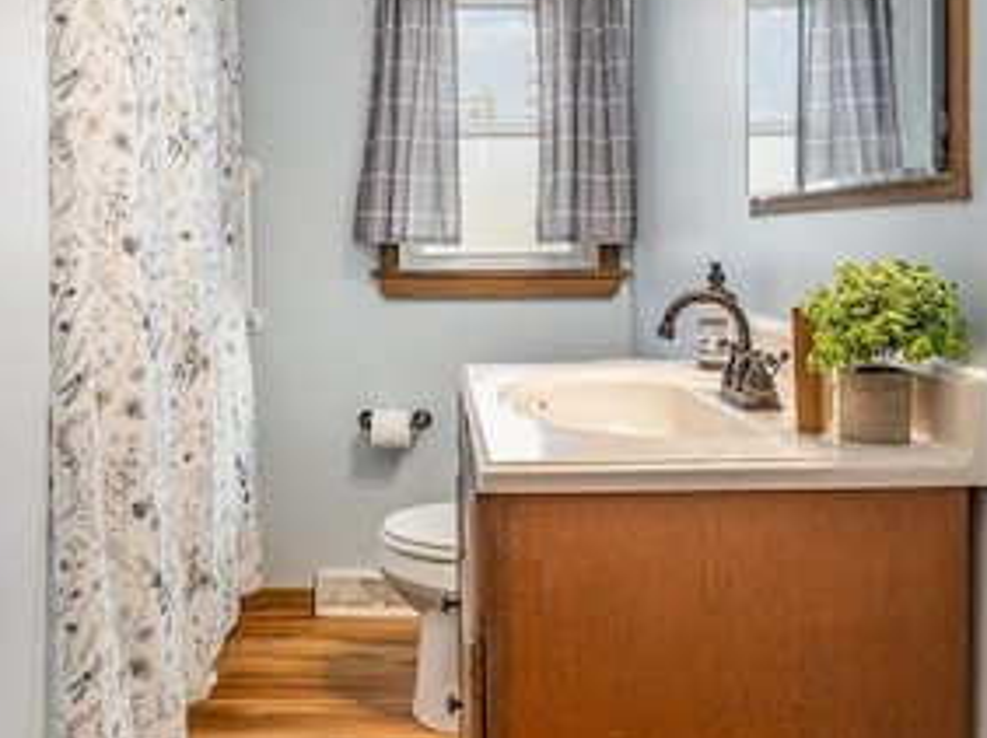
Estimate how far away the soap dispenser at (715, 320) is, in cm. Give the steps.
Edge pixels: (716, 260), (714, 370)
True span ≈ 21.6 cm
Span in the image = √((716 - 714)² + (370 - 260)²) = 110 px
Focal length ≈ 890 px
Depth = focal length × true span / span in the image = 890 × 21.6 / 110 = 174.8 cm
